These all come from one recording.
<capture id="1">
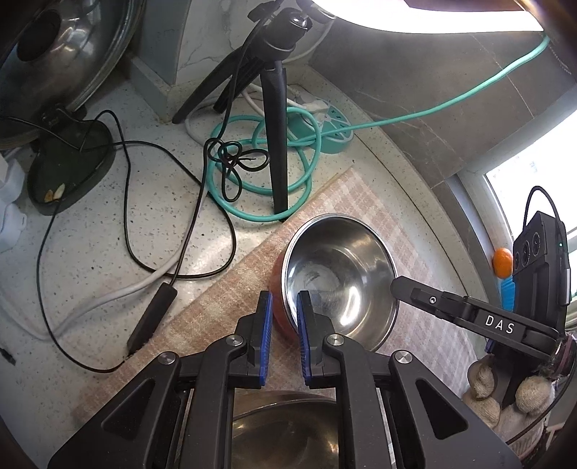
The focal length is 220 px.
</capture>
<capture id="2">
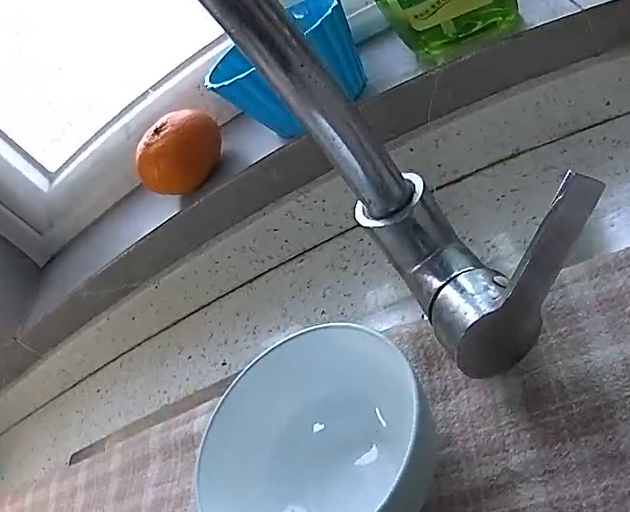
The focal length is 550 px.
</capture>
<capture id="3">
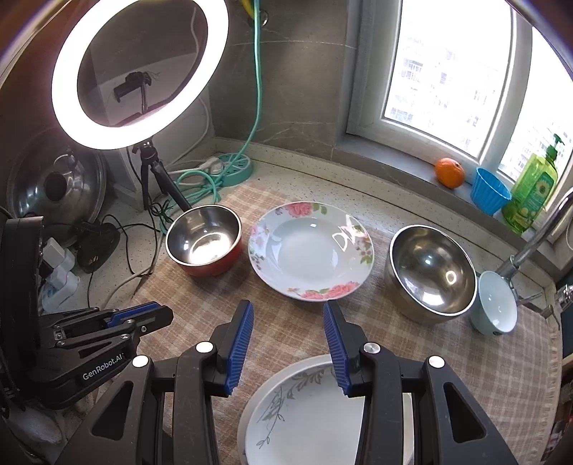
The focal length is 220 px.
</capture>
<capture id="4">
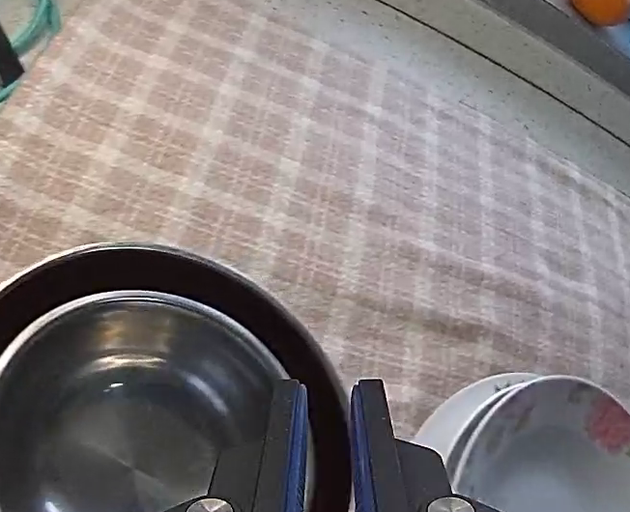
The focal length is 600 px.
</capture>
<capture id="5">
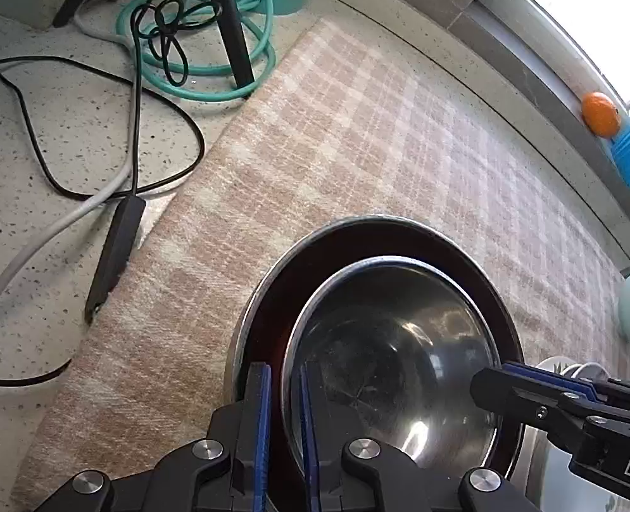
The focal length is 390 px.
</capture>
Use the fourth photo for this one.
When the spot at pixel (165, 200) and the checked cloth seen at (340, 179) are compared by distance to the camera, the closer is the spot at pixel (165, 200).
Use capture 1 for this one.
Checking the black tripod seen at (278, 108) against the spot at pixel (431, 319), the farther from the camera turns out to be the spot at pixel (431, 319).
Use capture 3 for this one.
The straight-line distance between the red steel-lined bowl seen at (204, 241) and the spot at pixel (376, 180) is 379 mm.
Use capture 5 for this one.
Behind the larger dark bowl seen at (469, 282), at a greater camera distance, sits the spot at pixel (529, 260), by 155 mm.
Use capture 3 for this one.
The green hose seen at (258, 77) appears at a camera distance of 284 mm.
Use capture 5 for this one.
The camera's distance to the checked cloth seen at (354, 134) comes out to 283 mm.
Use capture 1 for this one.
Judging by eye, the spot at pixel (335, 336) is 80 mm from the camera.
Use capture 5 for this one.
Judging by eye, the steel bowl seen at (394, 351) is 176 mm from the camera.
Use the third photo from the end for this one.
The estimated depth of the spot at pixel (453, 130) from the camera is 385 mm.
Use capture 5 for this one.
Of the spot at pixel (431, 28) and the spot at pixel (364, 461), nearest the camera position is the spot at pixel (364, 461).
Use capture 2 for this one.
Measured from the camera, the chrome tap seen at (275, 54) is 199 mm away.
